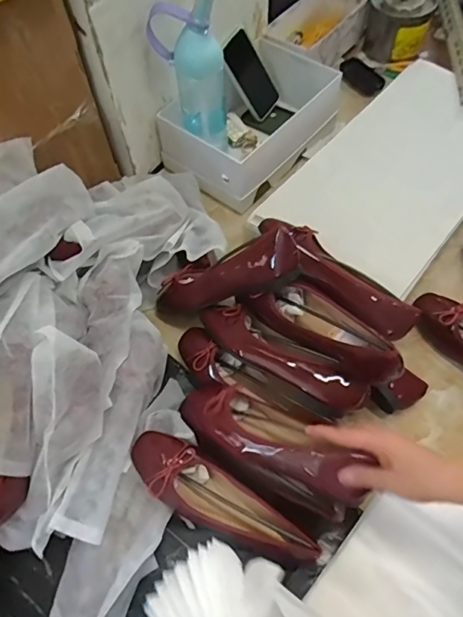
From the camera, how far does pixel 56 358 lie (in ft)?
1.634

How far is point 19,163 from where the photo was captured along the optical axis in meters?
0.652

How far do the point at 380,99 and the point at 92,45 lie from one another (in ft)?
1.517

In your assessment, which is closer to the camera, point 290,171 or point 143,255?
point 143,255

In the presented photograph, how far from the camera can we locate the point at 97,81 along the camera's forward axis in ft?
2.316

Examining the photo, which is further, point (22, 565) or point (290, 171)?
point (290, 171)

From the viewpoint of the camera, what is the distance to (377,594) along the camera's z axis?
0.546 m

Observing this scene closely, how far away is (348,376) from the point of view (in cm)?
58.8

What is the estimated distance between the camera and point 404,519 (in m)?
0.580

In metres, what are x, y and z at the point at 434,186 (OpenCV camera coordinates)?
(0.336, -0.202, 0.762)

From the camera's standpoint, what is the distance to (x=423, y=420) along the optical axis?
65.6 centimetres

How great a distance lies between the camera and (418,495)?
0.447 metres

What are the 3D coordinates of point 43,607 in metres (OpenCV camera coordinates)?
(-0.234, 0.373, 0.576)

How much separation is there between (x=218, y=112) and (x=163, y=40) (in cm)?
14.8

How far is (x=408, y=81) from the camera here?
2.828 feet

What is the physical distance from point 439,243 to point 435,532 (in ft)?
1.402

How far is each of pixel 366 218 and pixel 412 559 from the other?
0.493m

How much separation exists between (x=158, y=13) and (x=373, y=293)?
1.640 ft

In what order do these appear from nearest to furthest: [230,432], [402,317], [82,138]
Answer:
[230,432]
[402,317]
[82,138]

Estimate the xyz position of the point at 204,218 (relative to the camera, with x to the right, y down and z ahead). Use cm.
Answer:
(-4.3, -14.7, 75.3)

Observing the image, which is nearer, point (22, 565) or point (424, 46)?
point (22, 565)

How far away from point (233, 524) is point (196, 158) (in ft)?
1.919

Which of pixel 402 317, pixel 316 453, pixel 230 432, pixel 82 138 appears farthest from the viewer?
pixel 82 138
